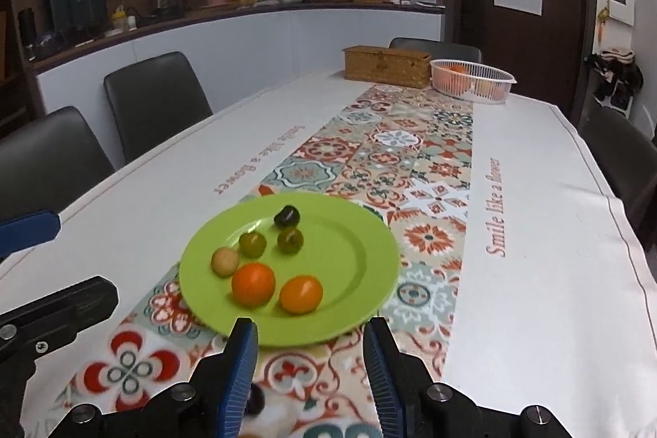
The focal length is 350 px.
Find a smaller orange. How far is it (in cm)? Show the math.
Pixel: (253, 283)
Endpoints: (253, 262), (253, 307)
Size in pixels = 307 - 262 = 45 px
True size ≈ 3.9 cm
Distance from the camera = focal length * true size / size in pixels = 350 * 3.9 / 45 = 30.3 cm
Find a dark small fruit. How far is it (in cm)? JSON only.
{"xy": [288, 218], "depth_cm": 38.7}
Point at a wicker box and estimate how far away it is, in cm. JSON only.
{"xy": [406, 68], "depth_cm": 90.6}
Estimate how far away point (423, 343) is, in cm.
27.4
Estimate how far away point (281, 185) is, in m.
0.492
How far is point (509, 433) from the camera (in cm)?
6.3
